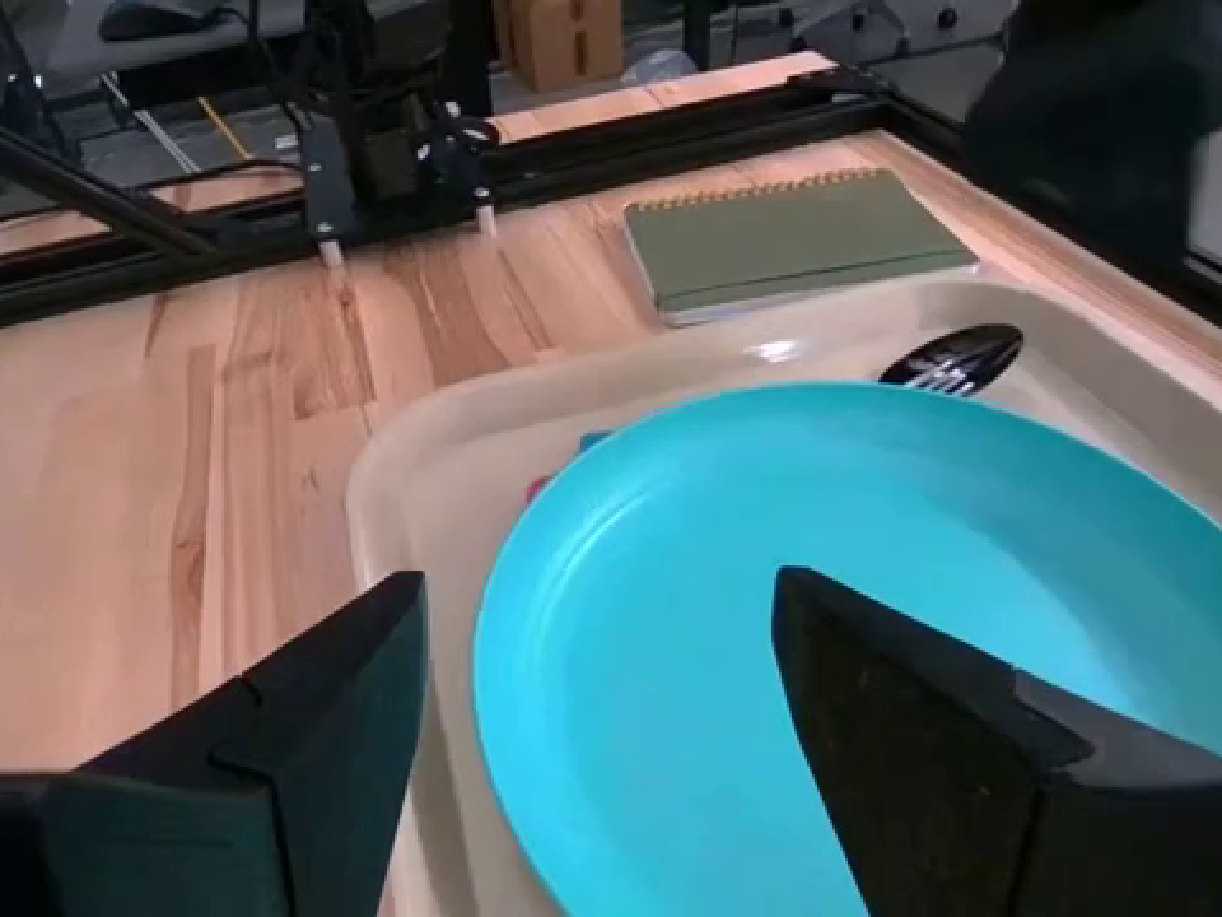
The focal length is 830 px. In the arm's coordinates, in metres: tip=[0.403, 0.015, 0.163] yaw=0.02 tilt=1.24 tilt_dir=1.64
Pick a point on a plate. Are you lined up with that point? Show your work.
Plate: at (887, 485)
Going straight down, the gripper lands: below the image
Offset right in the image ≈ 0.113 m
Offset up in the image ≈ 0.178 m
Image right, in the arm's axes = (cos(yaw), sin(yaw)) = (cos(0.02), sin(0.02)) = (1.000, 0.020)
Image up, in the arm's axes = (-sin(yaw), cos(yaw)) = (-0.020, 1.000)
Move = offset right × image right + offset up × image up = 0.113 × (1.000, 0.020) + 0.178 × (-0.020, 1.000) = (0.109, 0.180) m
Target = tip + move = (0.403, 0.015) + (0.109, 0.180) = (0.512, 0.195) m
Length of the move = √(0.109² + 0.180²) = 0.210 m
Lined up (within 0.02 m)? 0.210 ≥ 0.02, so no
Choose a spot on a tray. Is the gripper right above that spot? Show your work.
Tray: at (451, 462)
Going straight down, the gripper lands: below the image
Offset right in the image ≈ -0.069 m
Offset up in the image ≈ 0.223 m
Image right, in the arm's axes = (cos(yaw), sin(yaw)) = (cos(0.02), sin(0.02)) = (1.000, 0.020)
Image up, in the arm's axes = (-sin(yaw), cos(yaw)) = (-0.020, 1.000)
Move = offset right × image right + offset up × image up = -0.069 × (1.000, 0.020) + 0.223 × (-0.020, 1.000) = (-0.073, 0.222) m
Target = tip + move = (0.403, 0.015) + (-0.073, 0.222) = (0.330, 0.237) m
Length of the move = √((-0.073)² + 0.222²) = 0.234 m
Lined up (within 0.02 m)? 0.234 ≥ 0.02, so no
